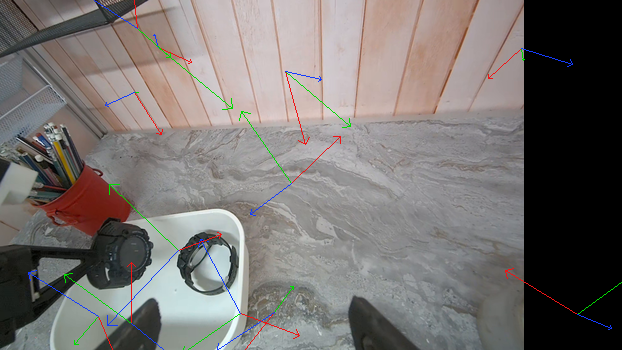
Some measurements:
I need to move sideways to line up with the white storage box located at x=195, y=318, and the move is 84 millimetres left.
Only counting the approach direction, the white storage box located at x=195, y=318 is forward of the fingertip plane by 122 millimetres.
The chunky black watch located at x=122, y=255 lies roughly 222 millimetres from the fingertips.
